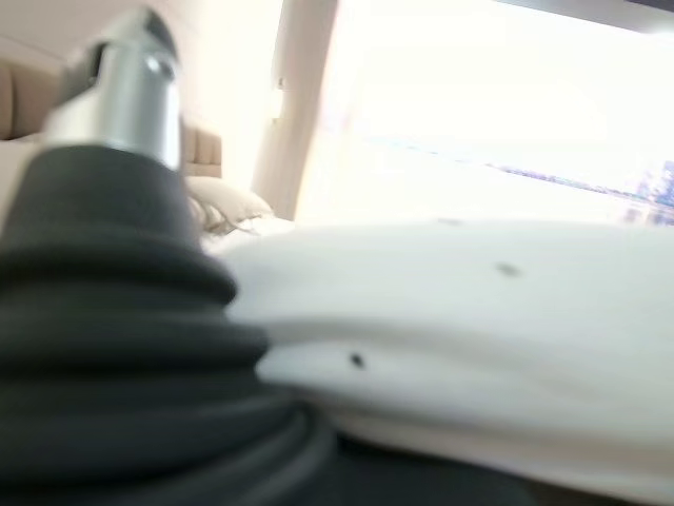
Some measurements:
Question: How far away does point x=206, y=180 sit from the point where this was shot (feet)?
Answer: around 4.8 ft

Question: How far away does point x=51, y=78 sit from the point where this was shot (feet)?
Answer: around 2.9 ft

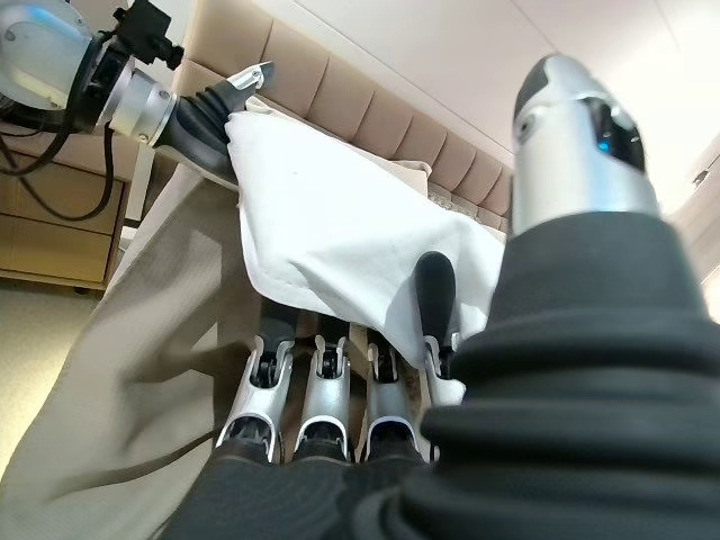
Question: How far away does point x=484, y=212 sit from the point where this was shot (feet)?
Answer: around 5.5 ft

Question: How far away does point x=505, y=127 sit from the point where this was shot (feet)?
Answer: around 4.8 ft

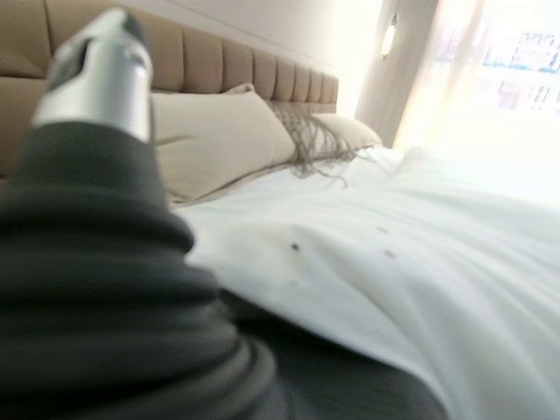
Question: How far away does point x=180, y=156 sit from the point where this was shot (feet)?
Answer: around 2.1 ft

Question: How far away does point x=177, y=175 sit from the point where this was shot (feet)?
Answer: around 2.1 ft

